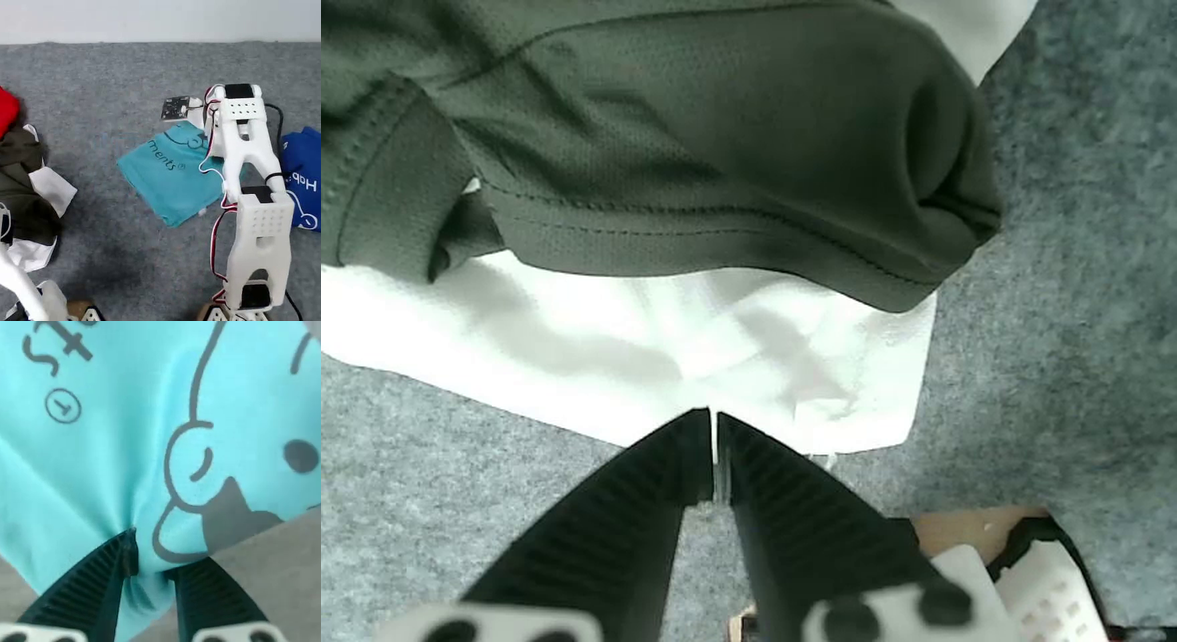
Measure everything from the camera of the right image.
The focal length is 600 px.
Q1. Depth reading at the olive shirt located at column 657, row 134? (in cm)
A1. ~13.2 centimeters.

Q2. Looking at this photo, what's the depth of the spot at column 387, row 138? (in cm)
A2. ~11.9 centimeters.

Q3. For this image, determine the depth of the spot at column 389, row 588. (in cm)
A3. ~22.5 centimeters.

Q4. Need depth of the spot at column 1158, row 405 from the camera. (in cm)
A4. ~19.8 centimeters.

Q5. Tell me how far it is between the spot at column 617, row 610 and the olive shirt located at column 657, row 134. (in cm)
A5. ~9.5 centimeters.

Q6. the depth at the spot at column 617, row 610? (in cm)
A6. ~8.1 centimeters.

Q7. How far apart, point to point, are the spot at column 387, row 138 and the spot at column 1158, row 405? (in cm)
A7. ~22.9 centimeters.

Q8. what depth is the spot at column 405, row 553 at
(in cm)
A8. ~21.9 centimeters.

